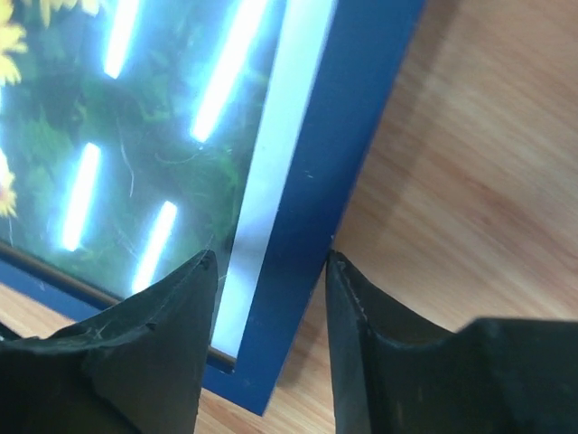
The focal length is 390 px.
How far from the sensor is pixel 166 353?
87 mm

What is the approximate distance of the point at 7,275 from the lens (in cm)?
22.1

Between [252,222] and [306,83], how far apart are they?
5.8 centimetres

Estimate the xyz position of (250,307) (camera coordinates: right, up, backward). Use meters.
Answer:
(-0.017, -0.040, -0.172)

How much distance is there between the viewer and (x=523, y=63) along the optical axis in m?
0.105

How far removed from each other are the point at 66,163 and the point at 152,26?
0.265 feet

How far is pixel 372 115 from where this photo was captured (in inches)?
4.69

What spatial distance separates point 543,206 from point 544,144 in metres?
0.020

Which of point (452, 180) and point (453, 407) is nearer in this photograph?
point (453, 407)

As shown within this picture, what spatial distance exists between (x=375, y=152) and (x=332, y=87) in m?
0.026

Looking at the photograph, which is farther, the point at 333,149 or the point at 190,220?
the point at 190,220

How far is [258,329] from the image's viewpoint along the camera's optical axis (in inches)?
6.96

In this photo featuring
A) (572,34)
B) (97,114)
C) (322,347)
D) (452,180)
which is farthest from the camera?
(322,347)

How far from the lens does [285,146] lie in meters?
0.137

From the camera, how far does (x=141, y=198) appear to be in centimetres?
17.1

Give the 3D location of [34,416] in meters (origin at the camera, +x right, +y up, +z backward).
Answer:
(-0.032, -0.025, -0.047)

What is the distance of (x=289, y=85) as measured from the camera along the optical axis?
0.418ft
